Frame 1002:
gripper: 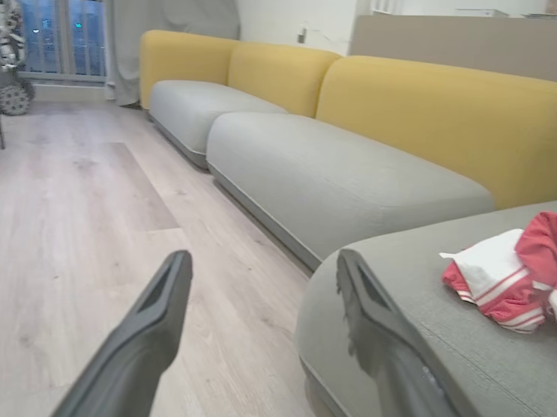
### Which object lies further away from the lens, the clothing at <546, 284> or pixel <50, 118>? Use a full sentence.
Out of the clothing at <546, 284> and pixel <50, 118>, the one further from the camera is pixel <50, 118>.

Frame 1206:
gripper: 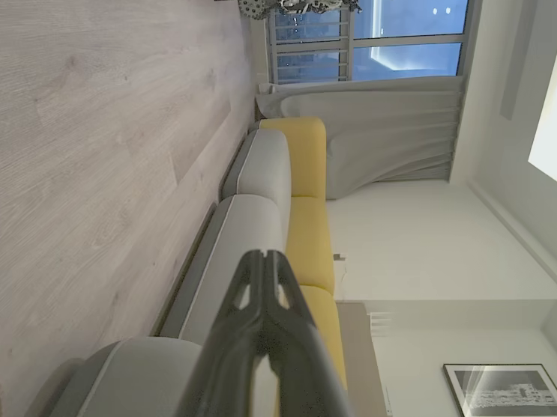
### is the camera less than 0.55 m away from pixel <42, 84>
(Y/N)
N

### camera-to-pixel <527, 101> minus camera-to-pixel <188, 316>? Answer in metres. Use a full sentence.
Subtracting the depth of pixel <188, 316> from that of pixel <527, 101> gives 2.24 m.

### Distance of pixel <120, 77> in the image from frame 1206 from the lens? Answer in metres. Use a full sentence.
The image puts pixel <120, 77> in the image from frame 1206 at a depth of 0.99 m.

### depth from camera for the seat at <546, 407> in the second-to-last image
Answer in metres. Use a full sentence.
Relative to the camera, the seat at <546, 407> in the second-to-last image sits at a depth of 0.39 m.

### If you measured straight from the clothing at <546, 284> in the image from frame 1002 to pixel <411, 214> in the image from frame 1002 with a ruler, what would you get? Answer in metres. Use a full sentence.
From the clothing at <546, 284> in the image from frame 1002 to pixel <411, 214> in the image from frame 1002 it is 0.49 m.

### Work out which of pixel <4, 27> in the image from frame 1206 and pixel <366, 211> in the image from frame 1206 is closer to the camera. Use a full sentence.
Between pixel <4, 27> in the image from frame 1206 and pixel <366, 211> in the image from frame 1206, the one that comes first in depth is pixel <4, 27> in the image from frame 1206.

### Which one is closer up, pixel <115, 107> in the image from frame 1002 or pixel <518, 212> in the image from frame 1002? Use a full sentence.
Of pixel <115, 107> in the image from frame 1002 and pixel <518, 212> in the image from frame 1002, the lower depth value goes to pixel <518, 212> in the image from frame 1002.

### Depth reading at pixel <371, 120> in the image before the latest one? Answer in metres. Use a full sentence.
Pixel <371, 120> in the image before the latest one sits 1.67 m from the camera.

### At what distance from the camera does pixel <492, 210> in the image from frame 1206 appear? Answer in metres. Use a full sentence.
The z-distance from the camera to pixel <492, 210> in the image from frame 1206 is 3.54 m.

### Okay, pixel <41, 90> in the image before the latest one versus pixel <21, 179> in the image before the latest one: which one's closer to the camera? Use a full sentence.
Of pixel <41, 90> in the image before the latest one and pixel <21, 179> in the image before the latest one, the one in front from the camera's view is pixel <21, 179> in the image before the latest one.

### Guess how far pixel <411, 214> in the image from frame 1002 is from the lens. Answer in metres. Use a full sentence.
The distance between the camera and pixel <411, 214> in the image from frame 1002 comes out to 0.93 m.

